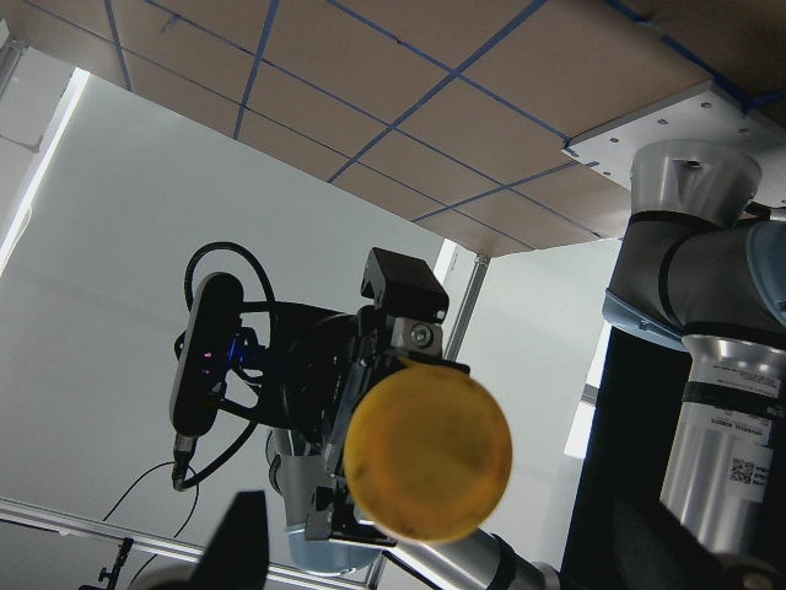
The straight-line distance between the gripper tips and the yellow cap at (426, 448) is 2.9 centimetres.
